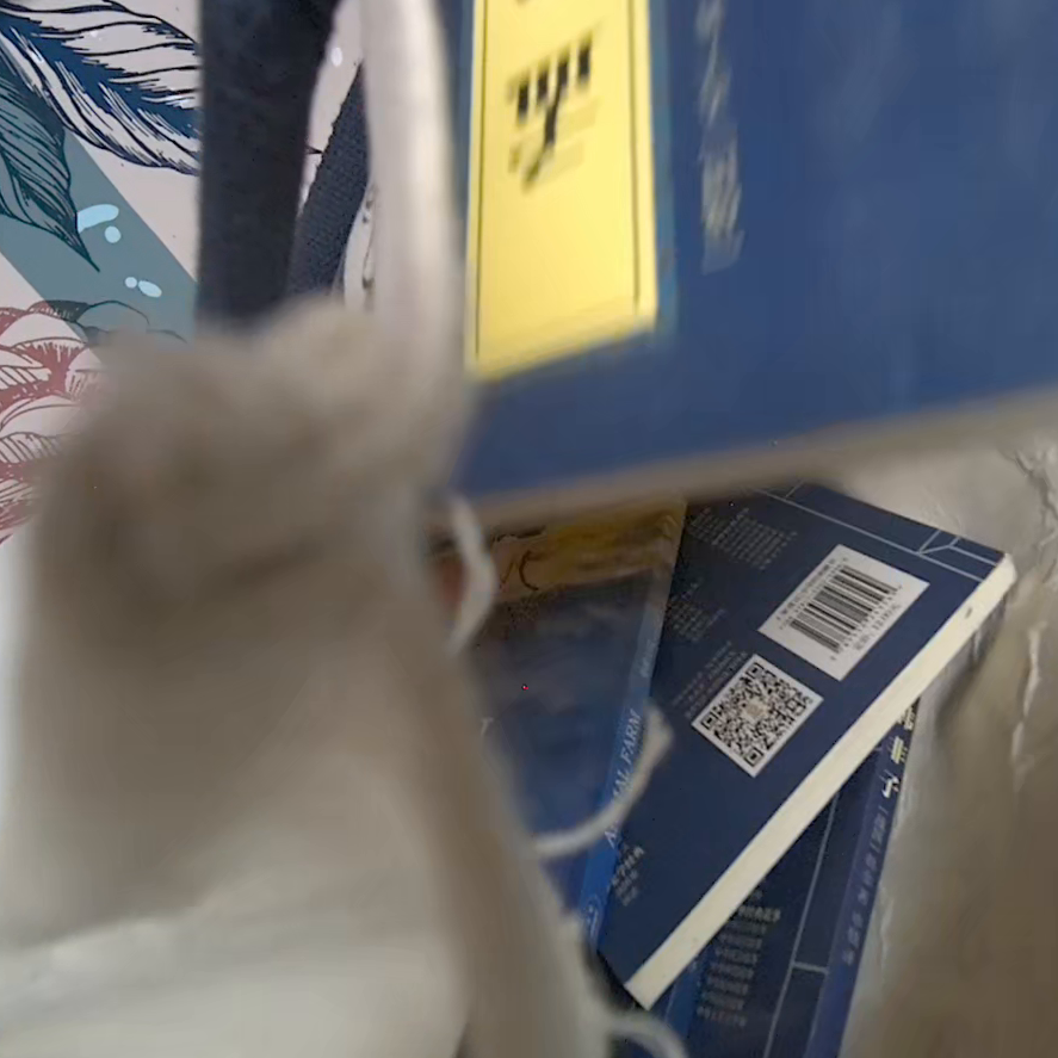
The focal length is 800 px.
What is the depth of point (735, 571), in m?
0.24
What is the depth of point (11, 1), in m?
0.50
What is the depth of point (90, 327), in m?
0.58
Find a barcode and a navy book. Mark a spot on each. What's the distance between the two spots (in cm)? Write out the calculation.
Barcode: at (852, 596), depth ≈ 21.5 cm
Navy book: at (756, 1004), depth ≈ 17.5 cm
Difference in the image plane ≈ 8.7 cm
Depth difference = 21.5 - 17.5 = 4.0 cm
Straight-line distance = sqrt(difference in the image plane^2 + depth difference^2) = sqrt(8.7^2 + 4.0^2) = 9.6 cm
